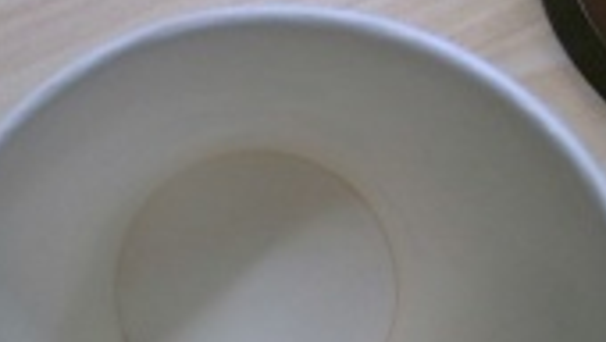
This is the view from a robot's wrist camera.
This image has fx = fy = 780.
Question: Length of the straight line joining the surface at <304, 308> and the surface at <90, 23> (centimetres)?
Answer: Around 8 cm

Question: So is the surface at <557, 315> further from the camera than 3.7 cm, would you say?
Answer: Yes

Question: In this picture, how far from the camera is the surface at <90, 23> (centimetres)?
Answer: Around 17 cm

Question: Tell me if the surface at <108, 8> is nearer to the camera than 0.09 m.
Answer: No

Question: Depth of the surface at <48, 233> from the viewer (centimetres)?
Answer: Around 9 cm

